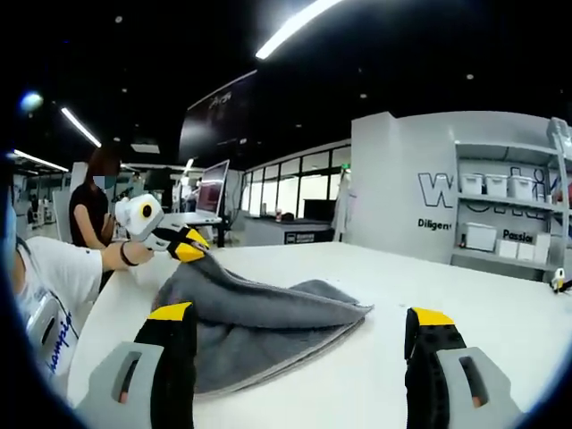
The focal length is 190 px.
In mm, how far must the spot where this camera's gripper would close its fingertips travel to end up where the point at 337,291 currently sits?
252

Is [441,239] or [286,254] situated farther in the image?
[441,239]

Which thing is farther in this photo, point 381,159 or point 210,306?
point 381,159

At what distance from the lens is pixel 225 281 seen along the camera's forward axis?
27.1cm

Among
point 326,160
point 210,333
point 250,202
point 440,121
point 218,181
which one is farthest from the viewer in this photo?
point 250,202

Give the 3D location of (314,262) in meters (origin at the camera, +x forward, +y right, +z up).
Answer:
(0.701, 0.064, -0.143)

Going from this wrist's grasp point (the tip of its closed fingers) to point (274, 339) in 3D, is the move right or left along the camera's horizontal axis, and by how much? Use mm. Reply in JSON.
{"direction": "left", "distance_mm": 43}

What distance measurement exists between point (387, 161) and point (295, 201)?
2.926 meters

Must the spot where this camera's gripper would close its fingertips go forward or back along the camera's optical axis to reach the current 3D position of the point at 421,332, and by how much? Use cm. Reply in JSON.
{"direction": "back", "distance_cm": 5.6}

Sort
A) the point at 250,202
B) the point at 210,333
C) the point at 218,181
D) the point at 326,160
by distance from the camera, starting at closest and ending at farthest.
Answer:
the point at 210,333, the point at 218,181, the point at 326,160, the point at 250,202

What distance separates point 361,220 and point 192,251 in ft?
9.185

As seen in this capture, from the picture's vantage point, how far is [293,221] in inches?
116.54

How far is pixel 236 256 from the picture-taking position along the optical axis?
2.278 ft

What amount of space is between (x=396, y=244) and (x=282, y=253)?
222.9 centimetres

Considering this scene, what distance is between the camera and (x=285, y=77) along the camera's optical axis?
2022mm

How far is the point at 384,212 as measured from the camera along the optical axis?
2.573 m

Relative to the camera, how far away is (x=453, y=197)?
1.812 metres

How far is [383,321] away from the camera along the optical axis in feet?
0.971

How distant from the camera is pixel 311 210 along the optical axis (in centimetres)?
440.0

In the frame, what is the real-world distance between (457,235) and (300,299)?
8.033 ft

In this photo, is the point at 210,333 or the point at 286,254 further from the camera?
the point at 286,254

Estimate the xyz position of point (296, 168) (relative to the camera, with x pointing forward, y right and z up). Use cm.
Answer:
(501.1, -2.0, 152.2)

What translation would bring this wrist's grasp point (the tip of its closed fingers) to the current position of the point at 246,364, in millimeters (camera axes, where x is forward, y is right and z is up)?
(48, -72, -113)

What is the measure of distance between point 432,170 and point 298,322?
2716 mm

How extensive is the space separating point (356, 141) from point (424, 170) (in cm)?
121.8

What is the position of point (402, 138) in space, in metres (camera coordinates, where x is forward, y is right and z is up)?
(2.321, 1.590, 1.286)

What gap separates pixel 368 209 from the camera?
2.735 metres
